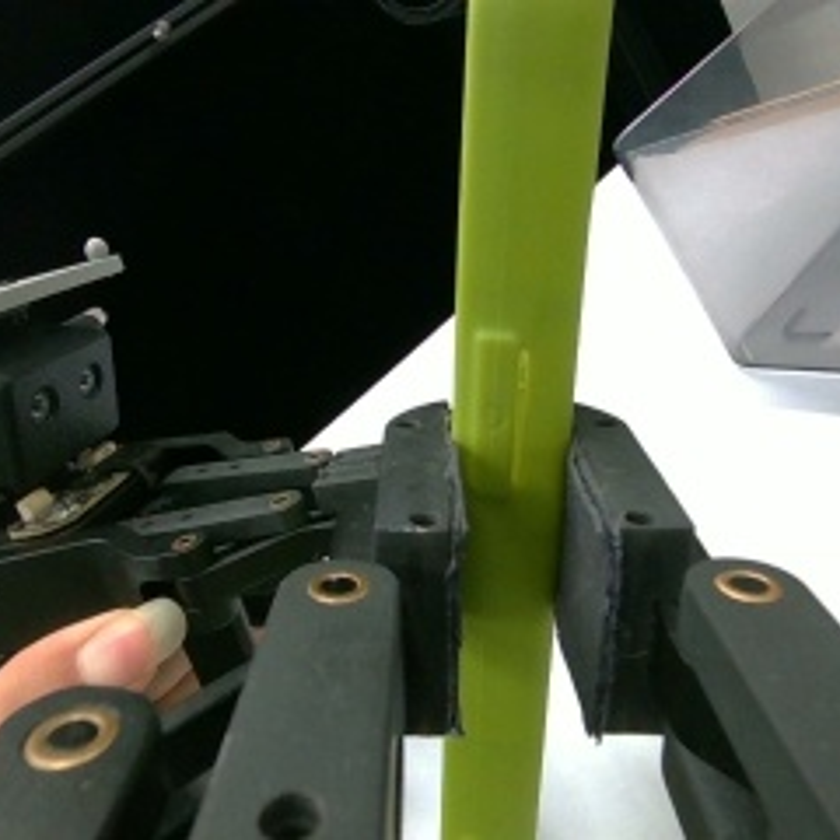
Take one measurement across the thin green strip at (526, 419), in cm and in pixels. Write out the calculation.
Actual size ≈ 1.4 cm
Endpoints: (456, 414), (568, 423)
Size in pixels = √((568 - 456)² + (423 - 414)²) = 112 px
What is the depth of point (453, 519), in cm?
8.0
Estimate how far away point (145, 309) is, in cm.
118.9
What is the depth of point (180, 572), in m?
0.159
